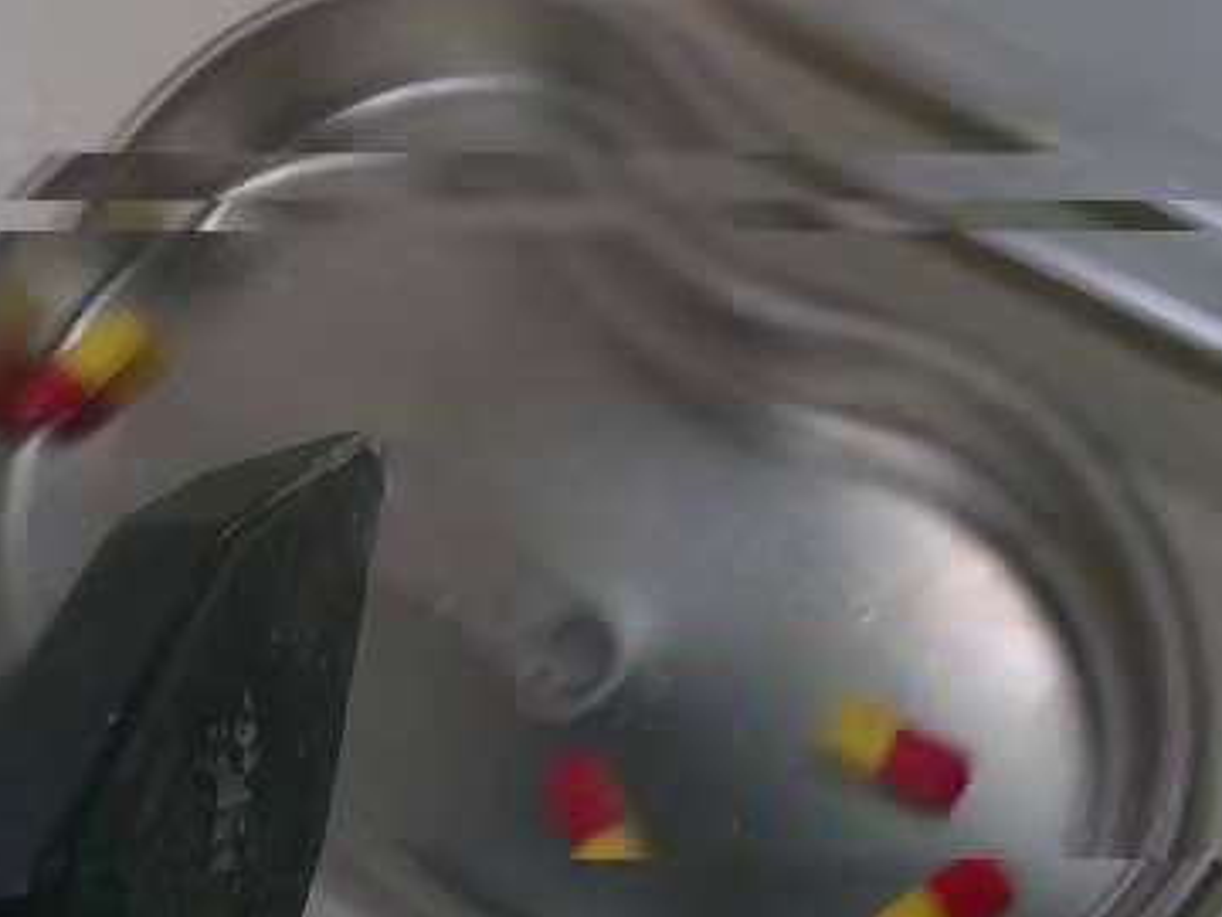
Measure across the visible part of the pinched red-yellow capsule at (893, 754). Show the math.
Real size ~ 1.9 cm
Edges: (830, 723), (964, 790)
Size in the image = sqrt((964 - 830)**2 + (790 - 723)**2) = 150 px
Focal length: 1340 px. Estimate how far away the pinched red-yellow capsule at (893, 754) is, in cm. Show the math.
Depth = focal length * real size / size in the image = 1340 * 1.9 / 150 = 17.0 cm
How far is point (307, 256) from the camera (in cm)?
21.2
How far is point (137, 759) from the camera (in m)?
0.06
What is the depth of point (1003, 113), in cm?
21.5
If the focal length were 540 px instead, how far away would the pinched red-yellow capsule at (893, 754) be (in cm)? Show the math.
Depth = focal length * real size / size in the image = 540 * 1.9 / 150 = 6.8 cm
